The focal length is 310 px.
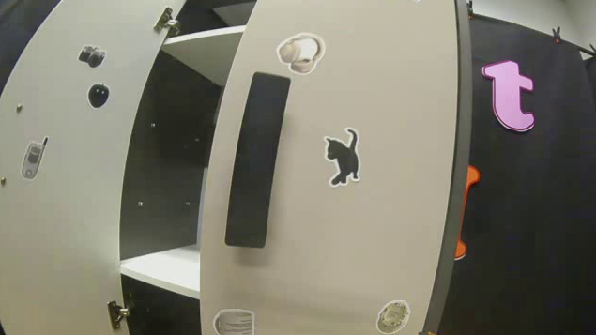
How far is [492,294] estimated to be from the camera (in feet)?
2.43

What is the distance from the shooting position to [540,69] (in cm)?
86.3

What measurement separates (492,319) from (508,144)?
0.68 meters

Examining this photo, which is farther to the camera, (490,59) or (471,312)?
(490,59)

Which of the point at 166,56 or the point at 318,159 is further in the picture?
the point at 166,56

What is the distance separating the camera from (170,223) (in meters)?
0.60

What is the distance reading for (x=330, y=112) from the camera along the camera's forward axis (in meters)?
0.30

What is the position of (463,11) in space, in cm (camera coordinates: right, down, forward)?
(25.5, -31.6, 38.9)

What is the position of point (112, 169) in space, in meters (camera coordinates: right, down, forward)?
(-0.307, -0.011, 0.430)

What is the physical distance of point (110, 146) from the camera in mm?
422

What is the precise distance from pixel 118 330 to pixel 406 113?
1.943ft

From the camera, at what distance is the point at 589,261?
2.096 feet

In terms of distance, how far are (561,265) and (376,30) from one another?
1.03 metres

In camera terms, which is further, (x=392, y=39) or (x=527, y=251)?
(x=527, y=251)

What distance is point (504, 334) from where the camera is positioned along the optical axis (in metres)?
0.69

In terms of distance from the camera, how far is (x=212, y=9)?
625 millimetres

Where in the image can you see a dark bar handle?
(255, 158)

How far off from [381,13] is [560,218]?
3.174ft
